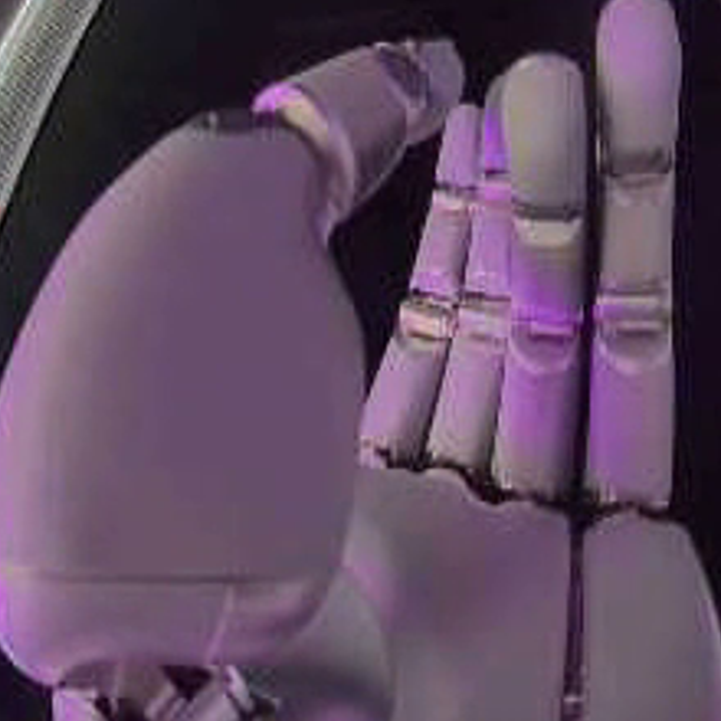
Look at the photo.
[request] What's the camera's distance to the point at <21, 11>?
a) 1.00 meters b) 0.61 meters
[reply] a) 1.00 meters
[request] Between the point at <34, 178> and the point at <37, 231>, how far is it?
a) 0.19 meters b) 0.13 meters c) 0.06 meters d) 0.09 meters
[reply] a) 0.19 meters
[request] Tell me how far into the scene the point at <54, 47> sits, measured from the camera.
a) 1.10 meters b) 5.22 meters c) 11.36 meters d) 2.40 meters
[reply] a) 1.10 meters
